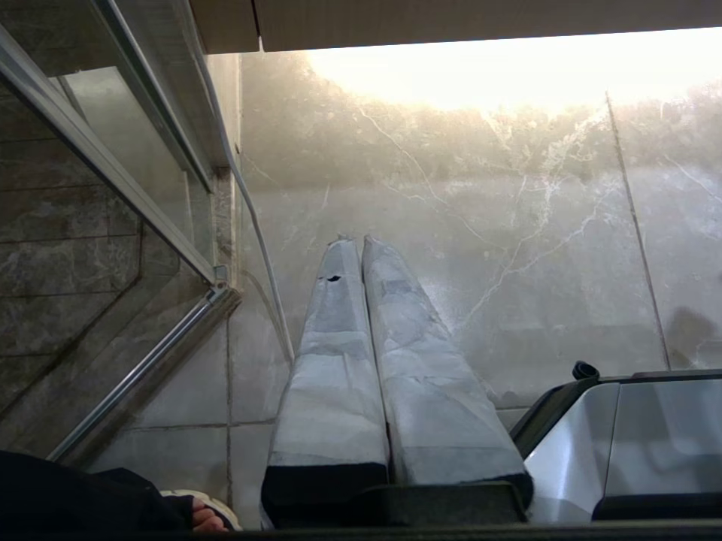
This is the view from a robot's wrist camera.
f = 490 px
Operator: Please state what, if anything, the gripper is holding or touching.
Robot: The gripper does not appear to be holding anything.
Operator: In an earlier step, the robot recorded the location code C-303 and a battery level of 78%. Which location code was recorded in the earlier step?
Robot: Location code C-303
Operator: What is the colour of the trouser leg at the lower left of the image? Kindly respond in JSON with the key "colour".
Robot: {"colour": "black"}
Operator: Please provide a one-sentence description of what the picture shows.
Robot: The picture shows two long, pale-wrapped gripper jaws over a grey tiled surface with pale veining, with a metal-framed glass panel to the left, part of a person's leg and foot at the lower left, and a silver and black object at the lower right.
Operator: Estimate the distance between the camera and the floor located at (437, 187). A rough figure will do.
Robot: 67 cm.
